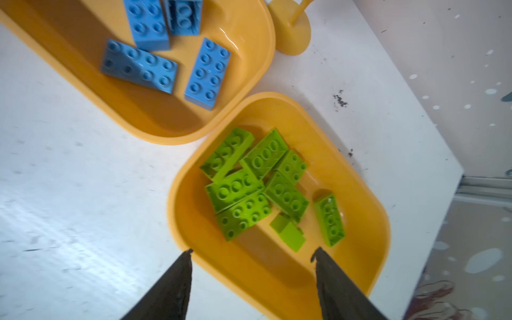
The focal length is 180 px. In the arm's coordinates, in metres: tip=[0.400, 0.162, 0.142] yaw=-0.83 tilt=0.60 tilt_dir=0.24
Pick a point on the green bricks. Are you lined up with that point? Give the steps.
Green bricks: at (249, 191)
Spot straight below the gripper: (221, 209)
Gap right in the image ≈ 0.035 m
Gap up in the image ≈ 0.017 m
Image right, in the arm's axes = (cos(yaw), sin(yaw)) = (cos(-0.83), sin(-0.83)) = (0.675, -0.738)
Image up, in the arm's axes = (-sin(yaw), cos(yaw)) = (0.738, 0.675)
Move = gap right × image right + gap up × image up = 0.035 × (0.675, -0.738) + 0.017 × (0.738, 0.675) = (0.036, -0.014) m
Goal = tip + move = (0.400, 0.162) + (0.036, -0.014) = (0.436, 0.148) m
Distance to move = √(0.036² + (-0.014)²) = 0.039 m
Lined up (within 0.02 m)? 0.039 ≥ 0.02, so no
